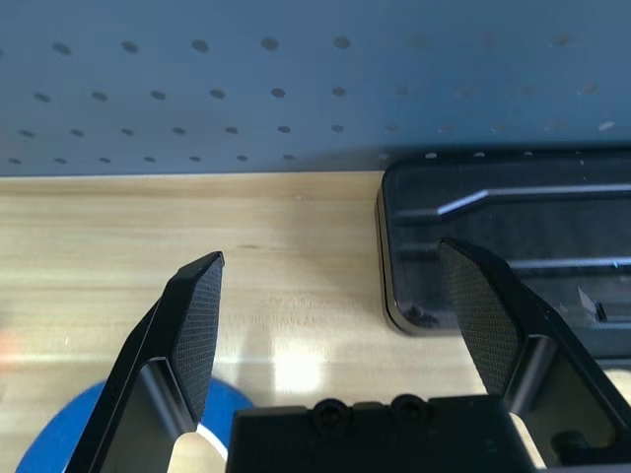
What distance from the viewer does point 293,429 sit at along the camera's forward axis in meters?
0.065

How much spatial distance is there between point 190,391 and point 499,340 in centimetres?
7.2

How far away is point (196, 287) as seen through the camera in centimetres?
9.8

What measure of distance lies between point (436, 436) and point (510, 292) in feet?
0.152

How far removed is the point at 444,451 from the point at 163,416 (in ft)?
0.186

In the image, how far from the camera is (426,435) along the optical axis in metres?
0.063

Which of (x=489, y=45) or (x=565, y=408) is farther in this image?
(x=489, y=45)

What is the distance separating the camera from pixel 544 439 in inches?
3.26

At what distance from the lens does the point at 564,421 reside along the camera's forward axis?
0.077 metres

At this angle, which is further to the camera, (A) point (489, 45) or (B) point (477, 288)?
(A) point (489, 45)

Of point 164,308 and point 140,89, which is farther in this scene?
point 140,89

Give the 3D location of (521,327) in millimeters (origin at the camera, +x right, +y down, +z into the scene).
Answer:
(46, 20, 84)

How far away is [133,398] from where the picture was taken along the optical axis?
0.232ft

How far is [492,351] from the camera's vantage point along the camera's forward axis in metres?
0.096

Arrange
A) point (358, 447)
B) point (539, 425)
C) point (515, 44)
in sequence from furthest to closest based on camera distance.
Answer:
point (515, 44), point (539, 425), point (358, 447)

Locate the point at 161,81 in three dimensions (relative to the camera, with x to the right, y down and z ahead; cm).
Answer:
(-8.4, -8.6, 21.6)

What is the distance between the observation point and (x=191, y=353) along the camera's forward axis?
0.292 ft

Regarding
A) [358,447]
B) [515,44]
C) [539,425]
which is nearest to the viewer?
[358,447]

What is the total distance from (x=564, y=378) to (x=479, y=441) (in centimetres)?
2.9

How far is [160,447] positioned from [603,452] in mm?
82

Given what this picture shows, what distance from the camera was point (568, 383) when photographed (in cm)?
7.6

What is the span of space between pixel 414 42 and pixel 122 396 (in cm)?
19.6

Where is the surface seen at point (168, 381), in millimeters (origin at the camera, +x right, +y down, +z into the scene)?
(-29, 30, 80)
